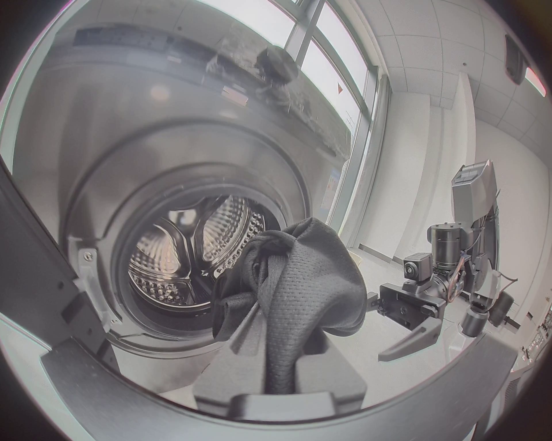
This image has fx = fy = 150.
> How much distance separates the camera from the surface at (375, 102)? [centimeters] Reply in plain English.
The depth of the surface at (375, 102) is 160.5 cm.
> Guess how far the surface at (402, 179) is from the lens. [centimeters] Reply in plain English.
The distance between the lens and the surface at (402, 179) is 171.9 cm.
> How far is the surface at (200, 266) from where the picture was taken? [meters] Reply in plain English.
The depth of the surface at (200, 266) is 0.523 m.
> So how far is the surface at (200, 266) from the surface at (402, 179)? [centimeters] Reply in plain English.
The distance separating the surface at (200, 266) and the surface at (402, 179) is roughly 255.7 cm.
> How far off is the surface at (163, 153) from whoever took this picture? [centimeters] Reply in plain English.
Looking through the camera, the surface at (163, 153) is about 12.1 cm away.
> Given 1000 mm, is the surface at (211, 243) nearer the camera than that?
yes
